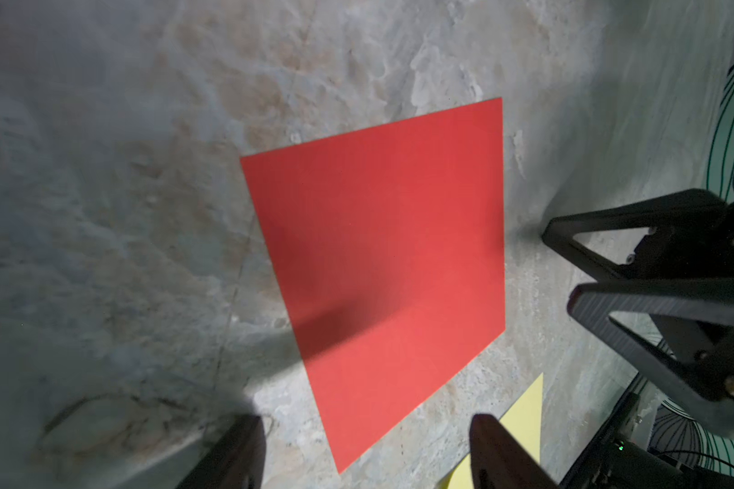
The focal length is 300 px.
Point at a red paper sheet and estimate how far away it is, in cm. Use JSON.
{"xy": [378, 203], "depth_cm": 11.0}
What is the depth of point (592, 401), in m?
0.327
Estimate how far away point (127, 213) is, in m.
0.070
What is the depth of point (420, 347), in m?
0.140
